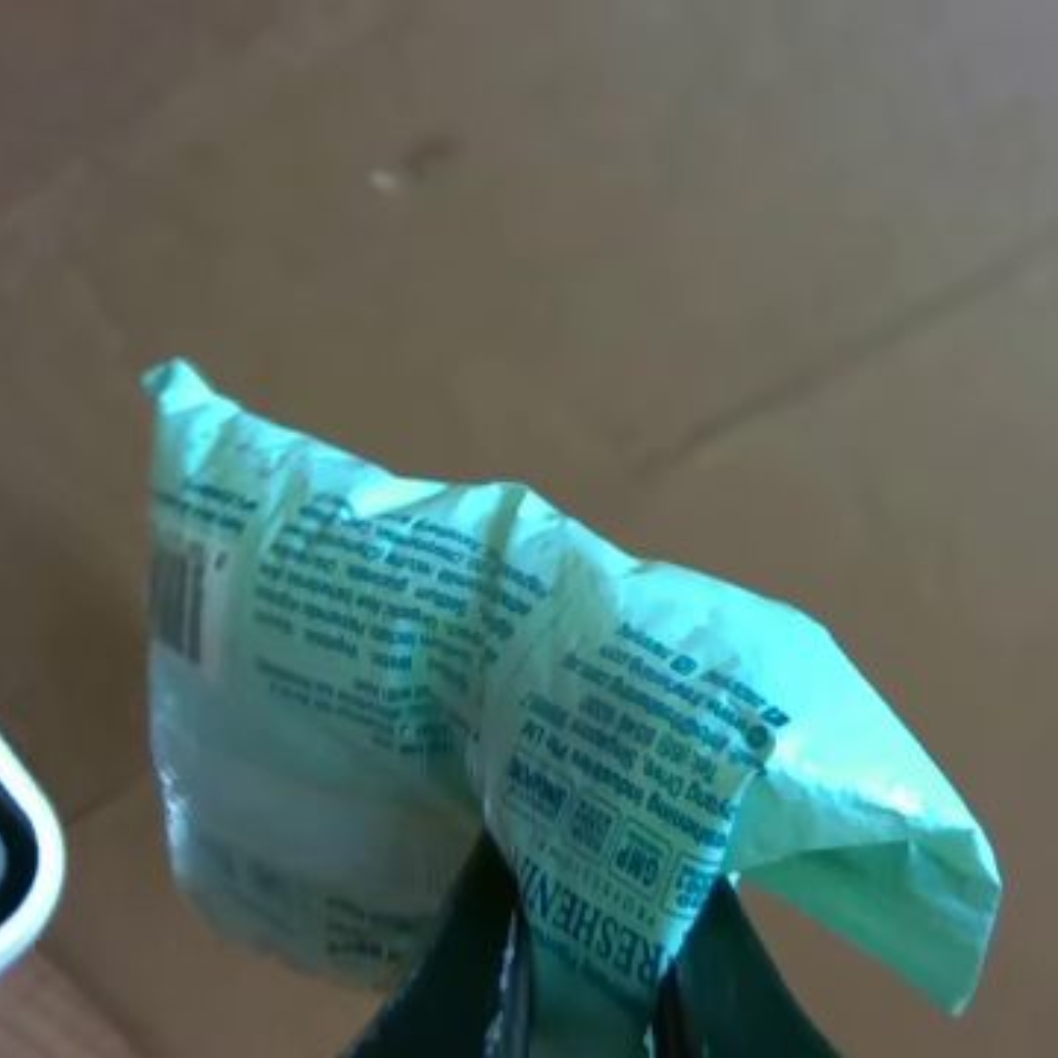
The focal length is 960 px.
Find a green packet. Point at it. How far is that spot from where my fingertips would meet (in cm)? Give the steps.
Where the fingertips would meet: at (589, 875), depth: about 9.5 cm
Green packet: at (439, 674), depth: about 9.0 cm
Forward = object depth - fingertip depth = 9.0 - 9.5 = -0.5 cm
Right of the fingertips: about -1.4 cm
Down from the fingertips: about -2.1 cm
Straight-line distance = sqrt(forward^2 + right^2 + down^2) = sqrt((-0.5)^2 + (-1.4)^2 + (-2.1)^2) = 2.6 cm
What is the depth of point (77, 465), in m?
0.262
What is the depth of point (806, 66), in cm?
22.9
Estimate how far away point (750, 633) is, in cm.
8.2
